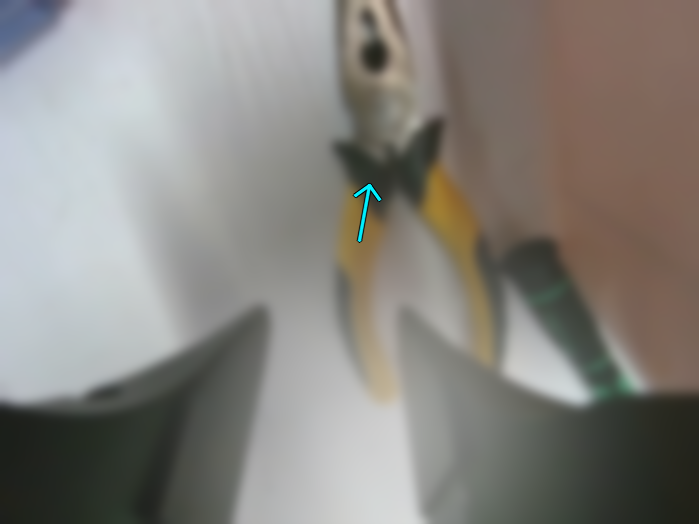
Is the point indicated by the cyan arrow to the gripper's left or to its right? right
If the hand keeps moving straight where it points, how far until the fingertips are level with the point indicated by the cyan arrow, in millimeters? 22 mm
